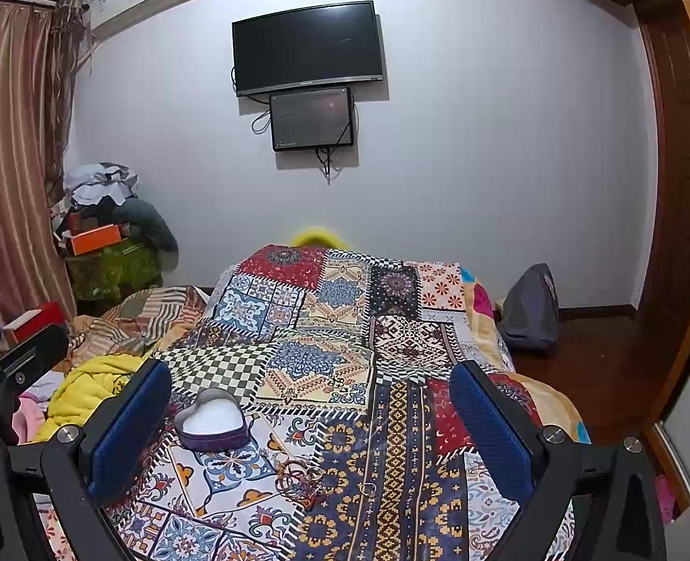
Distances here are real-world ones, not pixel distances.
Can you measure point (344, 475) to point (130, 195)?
approx. 1.85 metres
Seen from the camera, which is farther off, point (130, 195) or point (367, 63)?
point (130, 195)
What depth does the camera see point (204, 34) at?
approx. 1.32 metres
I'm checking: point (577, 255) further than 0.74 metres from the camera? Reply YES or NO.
YES
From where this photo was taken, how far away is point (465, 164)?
approx. 1.48 metres
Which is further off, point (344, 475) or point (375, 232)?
point (375, 232)
